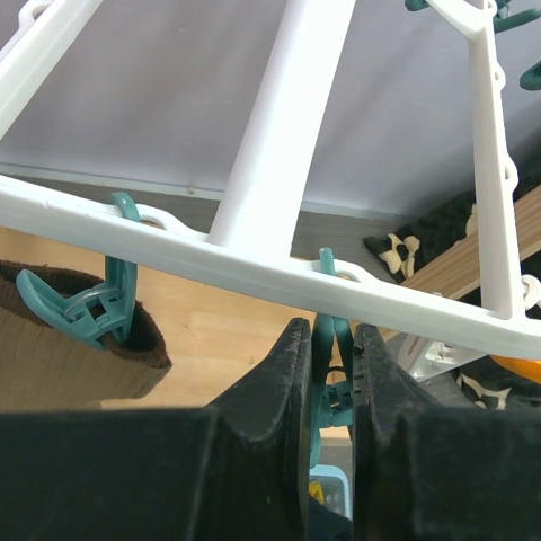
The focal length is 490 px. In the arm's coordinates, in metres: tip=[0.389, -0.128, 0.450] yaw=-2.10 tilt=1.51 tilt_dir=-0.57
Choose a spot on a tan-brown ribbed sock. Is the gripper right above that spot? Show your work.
Tan-brown ribbed sock: pixel (50, 372)
Spot straight below the gripper: (328, 331)
Error right in the image ≈ -0.070 m
Error up in the image ≈ 0.012 m (measured in the arm's xy plane; from this camera angle, the point appears below the landing spot)
Image right, in the arm's axes = (cos(yaw), sin(yaw)) = (cos(-2.10), sin(-2.10)) = (-0.505, -0.863)
Image up, in the arm's axes = (-sin(yaw), cos(yaw)) = (0.863, -0.505)
Move = error right × image right + error up × image up = -0.070 × (-0.505, -0.863) + 0.012 × (0.863, -0.505) = (0.046, 0.054) m
Goal = tip + move = (0.389, -0.128) + (0.046, 0.054) = (0.435, -0.074) m
Distance to move = √(0.046² + 0.054²) = 0.071 m
Lined up (within 0.02 m)? 0.071 ≥ 0.02, so no
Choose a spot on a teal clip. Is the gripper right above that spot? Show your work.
Teal clip: pixel (63, 312)
Spot straight below the gripper: (328, 331)
Error right in the image ≈ -0.072 m
Error up in the image ≈ 0.008 m
Image right, in the arm's axes = (cos(yaw), sin(yaw)) = (cos(-2.10), sin(-2.10)) = (-0.505, -0.863)
Image up, in the arm's axes = (-sin(yaw), cos(yaw)) = (0.863, -0.505)
Move = error right × image right + error up × image up = -0.072 × (-0.505, -0.863) + 0.008 × (0.863, -0.505) = (0.043, 0.058) m
Goal = tip + move = (0.389, -0.128) + (0.043, 0.058) = (0.432, -0.070) m
Distance to move = √(0.043² + 0.058²) = 0.072 m
Lined up (within 0.02 m)? 0.072 ≥ 0.02, so no
